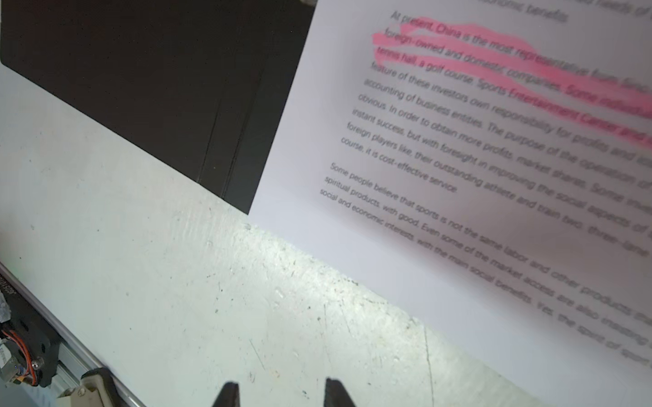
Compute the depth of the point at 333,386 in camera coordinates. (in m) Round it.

0.09 meters

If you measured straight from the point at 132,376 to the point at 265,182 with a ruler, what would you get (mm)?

213 millimeters

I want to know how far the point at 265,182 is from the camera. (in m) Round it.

0.17 meters

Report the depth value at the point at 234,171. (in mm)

176 millimeters

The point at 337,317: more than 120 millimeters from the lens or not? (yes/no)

yes

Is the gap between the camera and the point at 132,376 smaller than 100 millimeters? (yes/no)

no

